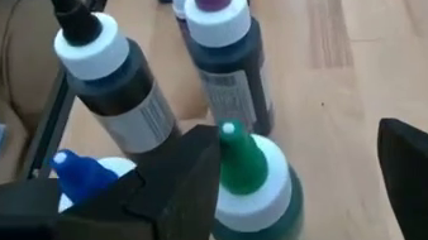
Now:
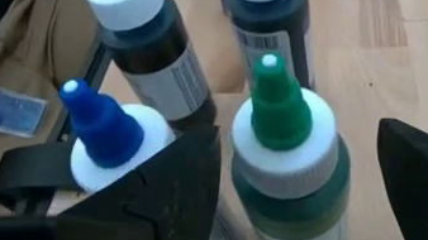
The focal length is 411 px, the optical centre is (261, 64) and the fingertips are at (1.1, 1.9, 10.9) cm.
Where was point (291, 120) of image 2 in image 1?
[250, 171]
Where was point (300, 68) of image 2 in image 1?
[258, 101]
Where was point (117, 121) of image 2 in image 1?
[99, 179]
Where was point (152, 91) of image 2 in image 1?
[122, 130]
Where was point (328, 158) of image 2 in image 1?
[282, 196]
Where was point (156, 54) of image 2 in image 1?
[124, 98]
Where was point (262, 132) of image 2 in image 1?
[228, 182]
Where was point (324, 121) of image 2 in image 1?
[278, 165]
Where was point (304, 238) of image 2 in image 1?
out of view
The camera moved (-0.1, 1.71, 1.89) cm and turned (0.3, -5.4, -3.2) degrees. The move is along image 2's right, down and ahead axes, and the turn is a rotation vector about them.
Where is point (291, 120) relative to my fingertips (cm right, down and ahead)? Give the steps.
Same point in image 1: (250, 171)
Lens distortion: small
With the camera's turn undone = (250, 171) rotated by (-0.3, 5.4, 3.2) degrees = (283, 174)
Disparity in y = 174 − 120 = 54 px
Pixels from centre = 174 − 64 = 110 px
Depth = (focal length × move down − pixels from centre × move ahead) ÷ disparity = (411 × 1.71 − 110 × 1.89) ÷ 54 = (702.81 − 207.9) ÷ 54 = 494.91 ÷ 54 = 9.2 cm
Right of the camera = (x − centre x) × depth ÷ focal length = (291 − 261) × 9.2 ÷ 411 = 0.7 cm
Down from the camera = (y − centre y) × depth ÷ focal length = (120 − 64) × 9.2 ÷ 411 = 1.3 cm
From the fingertips = (right, down, depth) − fingertips = (0.7, 1.3, 9.2) − (1.1, 1.9, 10.9) = (-0.4, -0.6, -1.7) cm
Would the fingertips close on that exact spot? maybe
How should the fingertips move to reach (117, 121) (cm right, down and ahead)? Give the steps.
Same point in image 1: (99, 179)
Lens distortion: small
With the camera's turn undone = (99, 179) rotated by (-0.3, 5.4, 3.2) degrees = (136, 170)
Disparity in y = 170 − 121 = 49 px
Pixels from centre = 170 − 64 = 106 px
Depth = (focal length × move down − pixels from centre × move ahead) ÷ disparity = (411 × 1.71 − 106 × 1.89) ÷ 49 = (702.81 − 200.34) ÷ 49 = 502.47 ÷ 49 = 10.3 cm
Right of the camera = (x − centre x) × depth ÷ focal length = (117 − 261) × 10.3 ÷ 411 = -3.6 cm
Down from the camera = (y − centre y) × depth ÷ focal length = (121 − 64) × 10.3 ÷ 411 = 1.4 cm
From the fingertips = (right, down, depth) − fingertips = (-3.6, 1.4, 10.3) − (1.1, 1.9, 10.9) = (-4.7, -0.5, -0.6) cm
Would the fingertips close on that exact spot? maybe
